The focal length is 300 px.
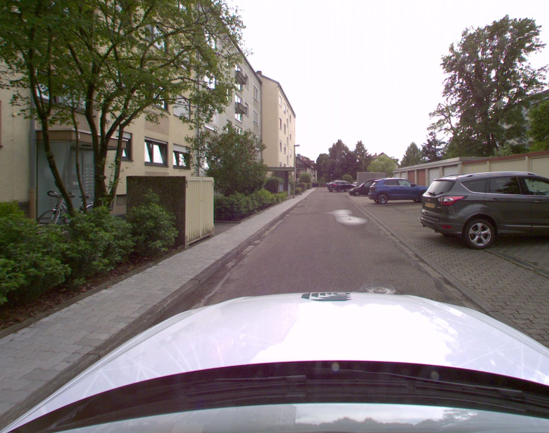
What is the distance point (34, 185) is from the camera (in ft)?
29.8

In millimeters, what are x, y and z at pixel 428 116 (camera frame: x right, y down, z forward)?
(22502, -14221, 39396)

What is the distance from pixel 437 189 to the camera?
6.69m

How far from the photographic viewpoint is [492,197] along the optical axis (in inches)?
237

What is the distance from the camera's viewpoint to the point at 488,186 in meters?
6.15

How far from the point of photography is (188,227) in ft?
23.3

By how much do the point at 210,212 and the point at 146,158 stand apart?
8194mm

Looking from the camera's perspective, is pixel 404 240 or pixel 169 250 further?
pixel 404 240

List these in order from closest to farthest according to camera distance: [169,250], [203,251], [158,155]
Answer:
[169,250], [203,251], [158,155]

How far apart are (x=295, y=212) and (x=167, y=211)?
8.62 meters

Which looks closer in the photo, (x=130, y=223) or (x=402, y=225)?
(x=130, y=223)

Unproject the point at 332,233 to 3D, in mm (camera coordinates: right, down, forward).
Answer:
(1674, 465, 8455)

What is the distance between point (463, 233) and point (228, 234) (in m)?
5.90

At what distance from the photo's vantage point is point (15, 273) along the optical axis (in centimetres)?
349

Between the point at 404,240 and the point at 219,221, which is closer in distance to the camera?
the point at 404,240

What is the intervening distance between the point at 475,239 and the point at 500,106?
30025 mm

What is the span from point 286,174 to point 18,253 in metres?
24.6

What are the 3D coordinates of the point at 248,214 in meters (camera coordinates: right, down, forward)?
(-0.98, -0.11, 12.66)

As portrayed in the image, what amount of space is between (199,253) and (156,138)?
33.3 ft

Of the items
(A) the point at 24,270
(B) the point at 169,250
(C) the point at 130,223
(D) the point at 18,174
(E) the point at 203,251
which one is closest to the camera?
(A) the point at 24,270

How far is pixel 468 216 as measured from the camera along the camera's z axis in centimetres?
609

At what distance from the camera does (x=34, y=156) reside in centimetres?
909

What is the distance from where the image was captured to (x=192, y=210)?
726 centimetres
